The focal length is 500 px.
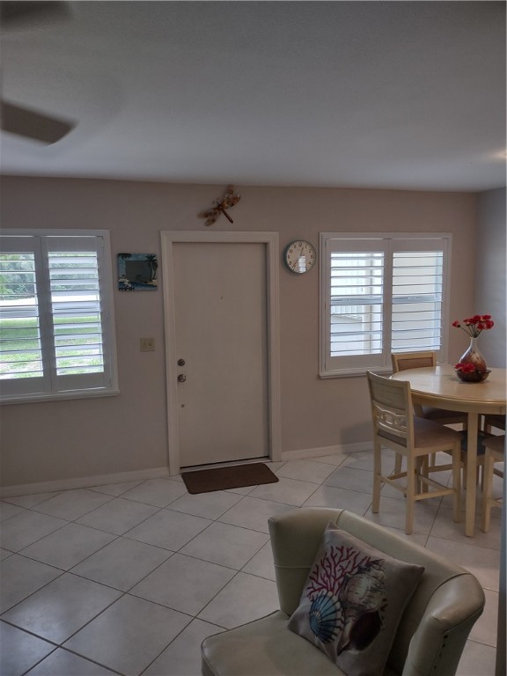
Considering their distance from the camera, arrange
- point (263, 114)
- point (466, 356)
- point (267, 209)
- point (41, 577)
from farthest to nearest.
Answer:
point (267, 209)
point (466, 356)
point (41, 577)
point (263, 114)

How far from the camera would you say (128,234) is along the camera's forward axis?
155 inches

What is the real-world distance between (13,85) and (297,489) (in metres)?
3.21

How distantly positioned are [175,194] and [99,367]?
1505 mm

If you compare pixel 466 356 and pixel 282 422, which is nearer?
pixel 466 356

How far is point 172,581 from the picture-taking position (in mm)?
2762

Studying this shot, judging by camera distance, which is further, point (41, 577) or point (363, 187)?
point (363, 187)

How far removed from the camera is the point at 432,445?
3.26 m

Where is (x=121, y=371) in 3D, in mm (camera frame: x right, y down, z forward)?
(-1056, 265, 4020)

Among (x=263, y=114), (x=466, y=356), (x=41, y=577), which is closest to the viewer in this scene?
(x=263, y=114)

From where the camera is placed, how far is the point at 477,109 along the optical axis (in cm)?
232

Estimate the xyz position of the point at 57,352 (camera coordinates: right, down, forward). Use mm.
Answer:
(-1500, 111, 3838)

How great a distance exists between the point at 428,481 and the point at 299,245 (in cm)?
216

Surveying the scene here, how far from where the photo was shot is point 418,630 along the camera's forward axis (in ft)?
4.60

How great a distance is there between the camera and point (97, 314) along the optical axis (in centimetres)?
391

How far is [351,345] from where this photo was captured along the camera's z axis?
4.61 m

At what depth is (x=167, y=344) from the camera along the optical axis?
411 cm

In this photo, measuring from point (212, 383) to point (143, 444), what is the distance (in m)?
0.77

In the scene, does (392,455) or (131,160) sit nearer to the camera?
(131,160)

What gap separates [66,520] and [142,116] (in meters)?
2.68

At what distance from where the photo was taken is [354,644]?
5.02 feet

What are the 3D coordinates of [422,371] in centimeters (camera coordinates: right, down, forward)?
(133, 27, 395)

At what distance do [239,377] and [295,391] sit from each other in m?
0.52
